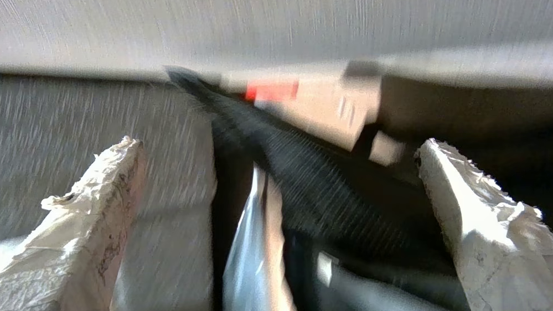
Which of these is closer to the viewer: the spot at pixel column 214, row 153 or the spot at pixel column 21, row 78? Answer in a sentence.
Comparing the spot at pixel column 214, row 153 with the spot at pixel column 21, row 78, the nearer to the camera is the spot at pixel column 21, row 78.

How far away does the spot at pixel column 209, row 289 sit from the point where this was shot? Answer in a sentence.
The spot at pixel column 209, row 289 lies at roughly 80.9 centimeters from the camera.

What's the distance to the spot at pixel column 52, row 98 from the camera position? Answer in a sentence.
From the lens, the spot at pixel column 52, row 98 is about 57.7 centimeters away.

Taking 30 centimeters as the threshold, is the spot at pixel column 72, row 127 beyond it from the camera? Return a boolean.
True

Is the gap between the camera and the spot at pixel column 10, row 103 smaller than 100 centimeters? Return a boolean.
True

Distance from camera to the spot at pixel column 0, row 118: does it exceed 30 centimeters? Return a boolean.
True

